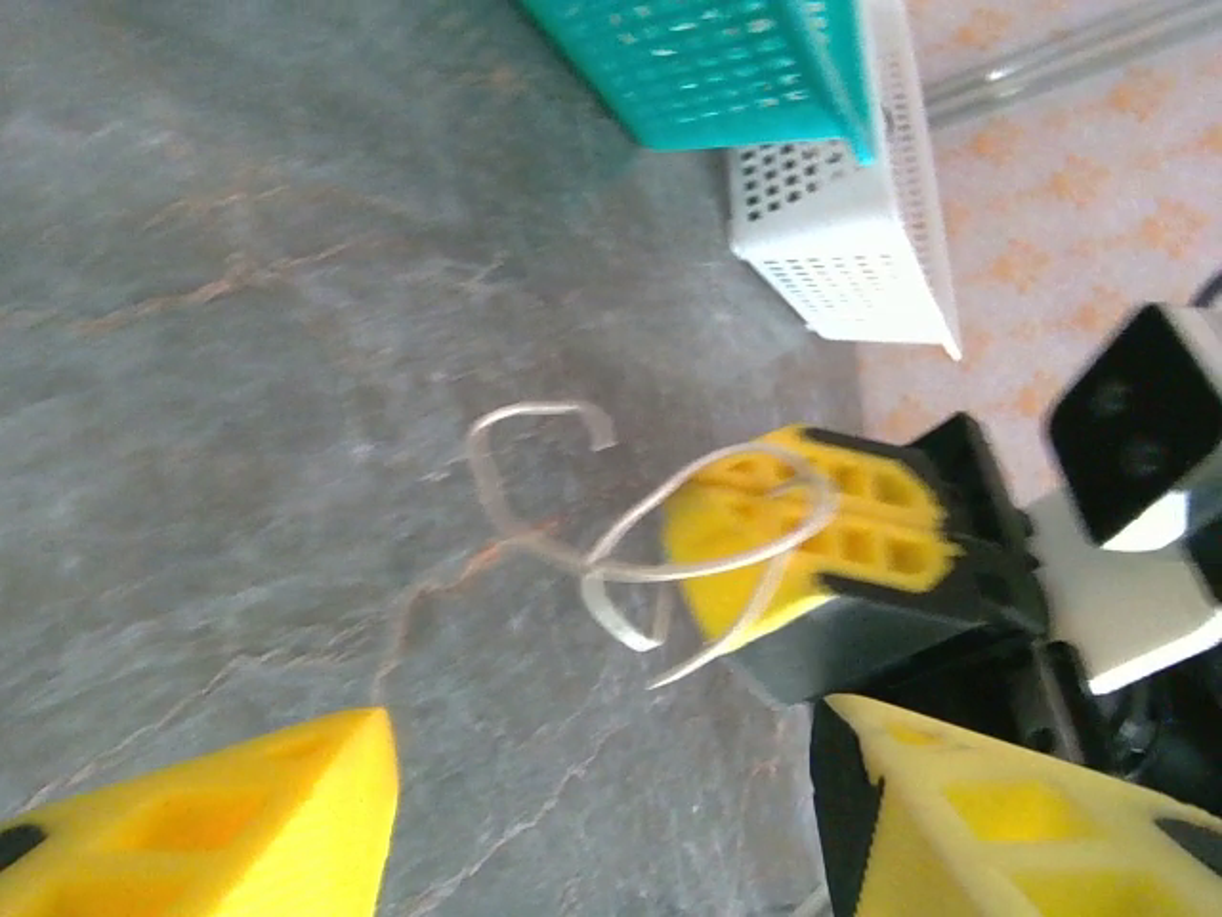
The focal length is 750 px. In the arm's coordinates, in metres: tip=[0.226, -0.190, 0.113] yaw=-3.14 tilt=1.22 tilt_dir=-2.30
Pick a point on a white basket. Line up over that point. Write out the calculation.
White basket: at (846, 237)
Going straight down, the gripper lands at: (147, 729)
Error right in the image: about 0.291 m
Error up in the image: about 0.254 m
Image right, in the arm's axes = (cos(yaw), sin(yaw)) = (cos(-3.14), sin(-3.14)) = (-1.000, -0.002)
Image up, in the arm's axes = (-sin(yaw), cos(yaw)) = (0.002, -1.000)
Move = error right * image right + error up * image up = 0.291 * (-1.000, -0.002) + 0.254 * (0.002, -1.000) = (-0.290, -0.255) m
Target = tip + move = (0.226, -0.190) + (-0.290, -0.255) = (-0.064, -0.445) m
Length of the move = sqrt((-0.290)^2 + (-0.255)^2) = 0.386 m
Lined up before the move (within 0.02 m)? 0.386 >= 0.02, so no
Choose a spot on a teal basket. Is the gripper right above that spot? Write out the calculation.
Teal basket: at (697, 75)
Going straight down, the gripper lands at: (147, 729)
Error right in the image: about 0.149 m
Error up in the image: about 0.259 m
Image right, in the arm's axes = (cos(yaw), sin(yaw)) = (cos(-3.14), sin(-3.14)) = (-1.000, -0.002)
Image up, in the arm's axes = (-sin(yaw), cos(yaw)) = (0.002, -1.000)
Move = error right * image right + error up * image up = 0.149 * (-1.000, -0.002) + 0.259 * (0.002, -1.000) = (-0.148, -0.259) m
Target = tip + move = (0.226, -0.190) + (-0.148, -0.259) = (0.078, -0.449) m
Length of the move = sqrt((-0.148)^2 + (-0.259)^2) = 0.298 m
Lined up (within 0.02 m)? 0.298 >= 0.02, so no
